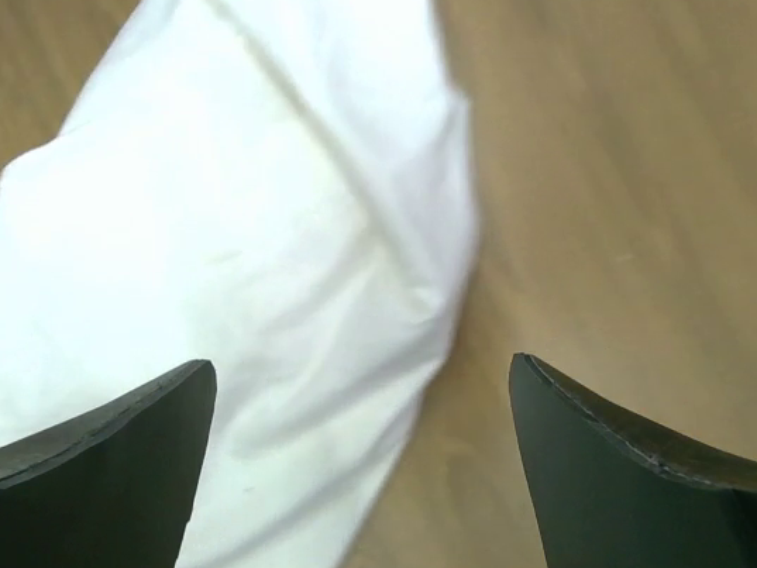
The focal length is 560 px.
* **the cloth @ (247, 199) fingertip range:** 16.4 cm
